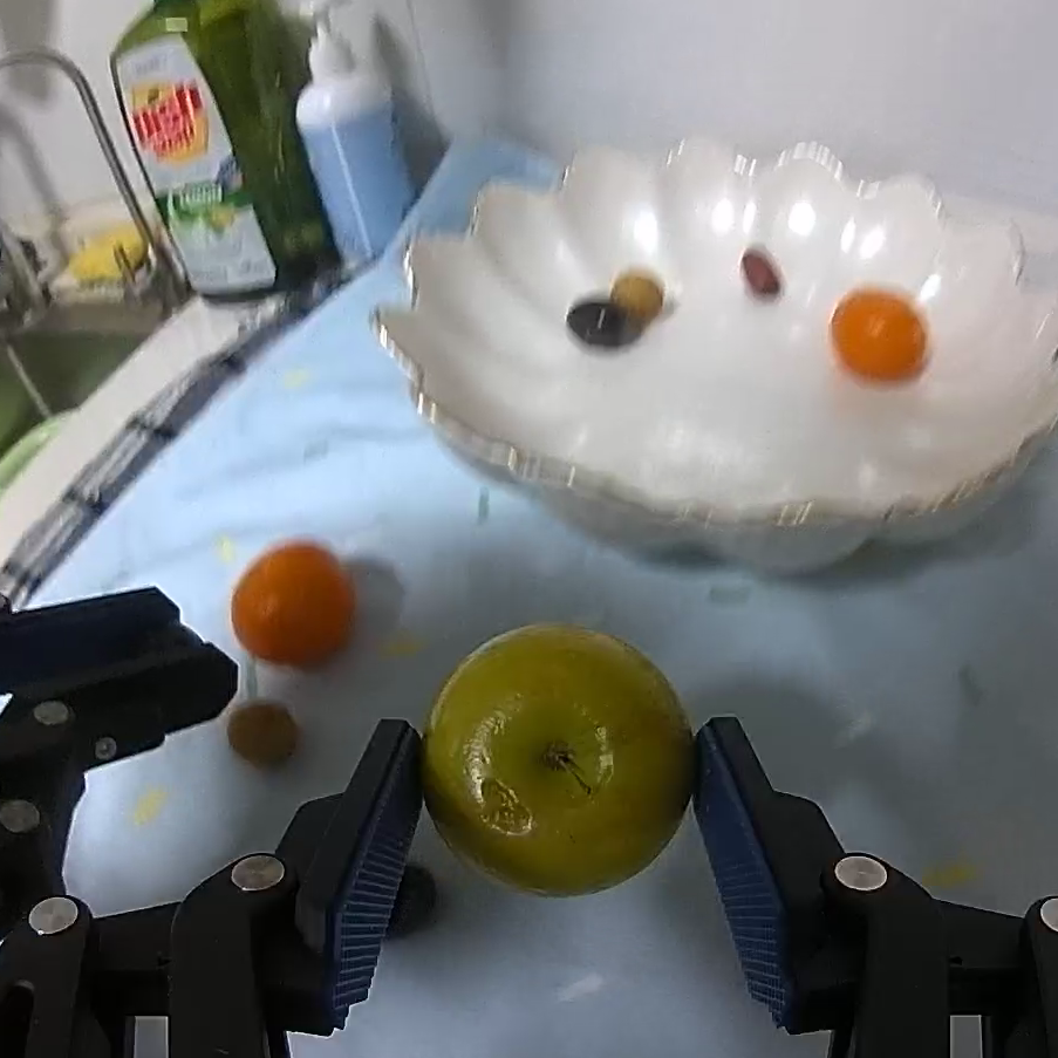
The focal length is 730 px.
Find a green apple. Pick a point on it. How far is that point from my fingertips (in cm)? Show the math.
Where the fingertips would meet: at (563, 738), depth: about 12.9 cm
Green apple: at (557, 739), depth: about 10.7 cm
Forward = object depth - fingertip depth = 10.7 - 12.9 = -2.2 cm
Right of the fingertips: about -0.1 cm
Down from the fingertips: about -0.6 cm
Straight-line distance = sqrt(forward^2 + right^2 + down^2) = sqrt((-2.2)^2 + (-0.1)^2 + (-0.6)^2) = 2.3 cm
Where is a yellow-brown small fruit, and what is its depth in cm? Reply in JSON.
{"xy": [264, 729], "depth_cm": 21.3}
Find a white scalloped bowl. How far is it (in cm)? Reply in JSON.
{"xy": [725, 434], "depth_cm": 28.8}
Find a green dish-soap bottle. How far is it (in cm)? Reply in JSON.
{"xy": [211, 68], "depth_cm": 31.2}
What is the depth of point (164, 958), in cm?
6.4
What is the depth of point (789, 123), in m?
0.340
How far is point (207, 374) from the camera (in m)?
0.366
